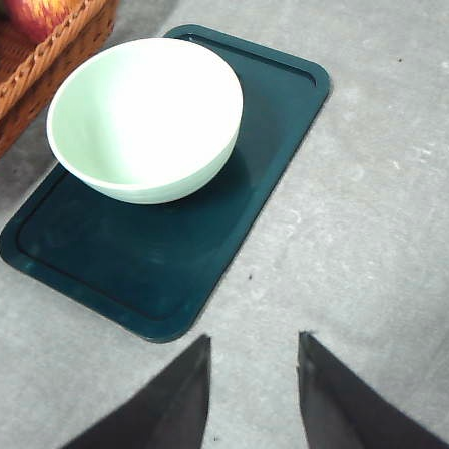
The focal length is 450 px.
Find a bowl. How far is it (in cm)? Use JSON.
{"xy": [142, 120], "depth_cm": 35.8}
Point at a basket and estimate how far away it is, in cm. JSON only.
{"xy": [29, 72], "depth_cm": 33.1}
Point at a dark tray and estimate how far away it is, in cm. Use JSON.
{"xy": [145, 265], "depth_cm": 32.3}
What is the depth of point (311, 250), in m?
0.325
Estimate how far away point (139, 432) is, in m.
0.076
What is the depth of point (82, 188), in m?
0.357
